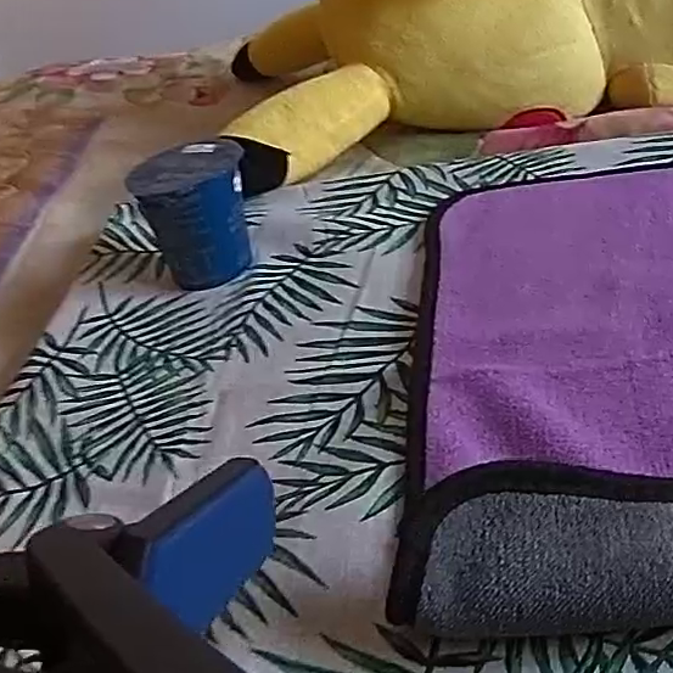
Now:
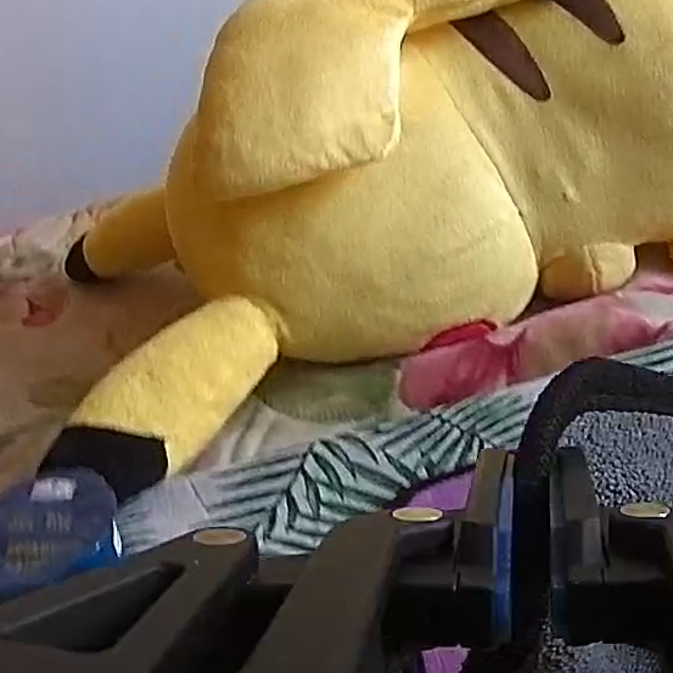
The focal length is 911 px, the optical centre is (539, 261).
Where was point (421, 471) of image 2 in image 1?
[476, 185]
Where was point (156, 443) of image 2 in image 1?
[282, 154]
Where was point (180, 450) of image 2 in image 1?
[299, 164]
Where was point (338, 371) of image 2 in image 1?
[435, 135]
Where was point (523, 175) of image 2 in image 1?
[599, 2]
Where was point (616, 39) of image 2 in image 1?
out of view
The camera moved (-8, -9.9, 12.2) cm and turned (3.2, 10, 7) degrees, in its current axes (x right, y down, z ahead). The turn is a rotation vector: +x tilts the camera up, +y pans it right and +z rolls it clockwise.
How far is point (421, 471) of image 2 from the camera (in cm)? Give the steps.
Same point in image 1: (476, 185)
Lens distortion: small
Corrected for the turn = (476, 185) rotated by (-3.2, -10, -7) degrees = (307, 253)
Parallax in y = 253 - 471 = -218 px
Pixels from centre = 253 - 261 = -8 px
Depth = (focal length * move down - pixels from centre * move ahead) / parallax = (911 * (-9.9) - (-8) * 12.2) / (-218) = (-9018.9 - (-97.6)) / (-218) = -8921.3 / (-218) = 40.9 cm
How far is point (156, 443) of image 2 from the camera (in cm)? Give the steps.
Same point in image 1: (282, 154)
Lens distortion: too large to triangulate
Estimated depth ~ 40.6 cm
